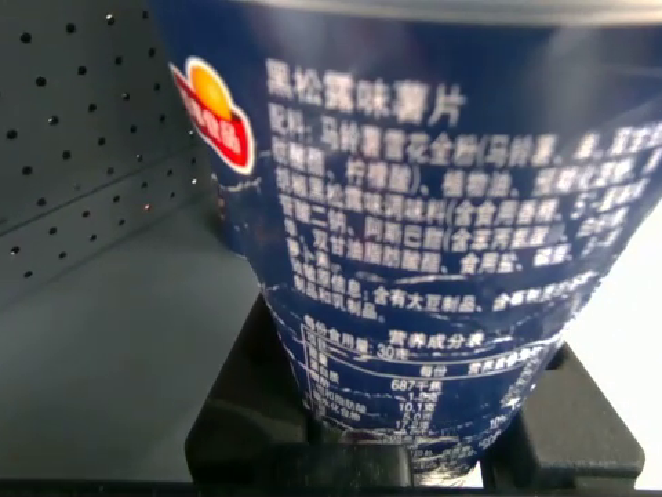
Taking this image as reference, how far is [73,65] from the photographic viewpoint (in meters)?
0.262

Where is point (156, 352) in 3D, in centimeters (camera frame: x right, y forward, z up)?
(-11.2, 29.5, -6.7)

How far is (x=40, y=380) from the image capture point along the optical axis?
268 mm

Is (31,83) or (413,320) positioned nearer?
(413,320)

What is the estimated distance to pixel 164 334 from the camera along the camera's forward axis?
0.305 m

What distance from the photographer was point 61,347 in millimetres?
285

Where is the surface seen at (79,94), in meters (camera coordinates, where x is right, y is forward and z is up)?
(-0.149, 0.274, 0.091)

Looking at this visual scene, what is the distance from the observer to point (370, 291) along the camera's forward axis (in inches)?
1.85

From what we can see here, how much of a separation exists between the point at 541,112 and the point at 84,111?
0.308m

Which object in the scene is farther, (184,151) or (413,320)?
(184,151)

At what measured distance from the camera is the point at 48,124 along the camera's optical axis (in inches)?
10.52

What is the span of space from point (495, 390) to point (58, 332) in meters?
0.305

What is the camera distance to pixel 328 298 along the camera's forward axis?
50 millimetres

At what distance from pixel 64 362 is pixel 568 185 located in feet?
1.021

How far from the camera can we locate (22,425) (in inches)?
9.79

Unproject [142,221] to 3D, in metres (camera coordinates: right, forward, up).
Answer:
(-0.150, 0.368, 0.022)

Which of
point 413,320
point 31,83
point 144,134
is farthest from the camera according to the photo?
point 144,134

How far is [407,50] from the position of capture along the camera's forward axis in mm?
31

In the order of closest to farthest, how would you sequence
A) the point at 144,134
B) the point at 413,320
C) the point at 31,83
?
the point at 413,320 → the point at 31,83 → the point at 144,134

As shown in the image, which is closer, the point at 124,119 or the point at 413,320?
the point at 413,320

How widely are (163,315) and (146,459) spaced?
9.8 centimetres

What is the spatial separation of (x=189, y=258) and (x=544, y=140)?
0.347 metres
